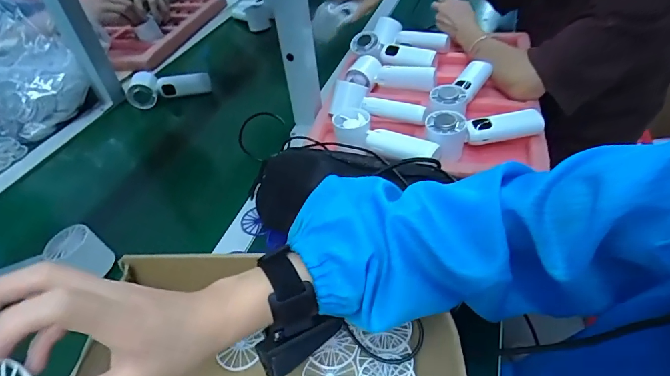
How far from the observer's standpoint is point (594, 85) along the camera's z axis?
635mm

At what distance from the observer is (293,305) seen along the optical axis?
30.5 cm

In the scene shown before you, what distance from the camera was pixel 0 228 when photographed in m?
0.732

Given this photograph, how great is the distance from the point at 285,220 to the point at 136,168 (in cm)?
59.9

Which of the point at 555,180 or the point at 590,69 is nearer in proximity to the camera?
the point at 555,180

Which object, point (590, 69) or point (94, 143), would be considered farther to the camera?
point (94, 143)

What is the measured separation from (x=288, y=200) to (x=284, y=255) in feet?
0.454

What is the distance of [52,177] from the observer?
30.95 inches

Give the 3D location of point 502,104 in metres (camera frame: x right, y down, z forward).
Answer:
(0.263, -0.132, 0.637)

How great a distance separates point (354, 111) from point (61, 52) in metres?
0.569

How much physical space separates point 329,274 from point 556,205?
0.557ft

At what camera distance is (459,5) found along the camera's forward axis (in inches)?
31.23

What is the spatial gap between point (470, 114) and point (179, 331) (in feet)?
1.817

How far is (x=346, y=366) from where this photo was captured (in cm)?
37.7

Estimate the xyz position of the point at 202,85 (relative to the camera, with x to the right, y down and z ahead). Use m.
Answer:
(-0.261, -0.203, 0.798)

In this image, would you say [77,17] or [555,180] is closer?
[555,180]

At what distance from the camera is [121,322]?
23.7 centimetres

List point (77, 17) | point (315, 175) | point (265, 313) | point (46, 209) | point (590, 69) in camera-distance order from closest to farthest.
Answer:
point (265, 313) < point (315, 175) < point (590, 69) < point (77, 17) < point (46, 209)

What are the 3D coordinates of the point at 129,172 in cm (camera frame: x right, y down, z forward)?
(-45.2, -3.5, 89.2)

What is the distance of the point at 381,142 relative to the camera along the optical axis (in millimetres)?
565

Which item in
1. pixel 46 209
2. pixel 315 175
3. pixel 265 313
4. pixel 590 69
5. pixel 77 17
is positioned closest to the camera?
pixel 265 313

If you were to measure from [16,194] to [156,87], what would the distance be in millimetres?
320

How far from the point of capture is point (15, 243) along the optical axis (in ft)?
2.448
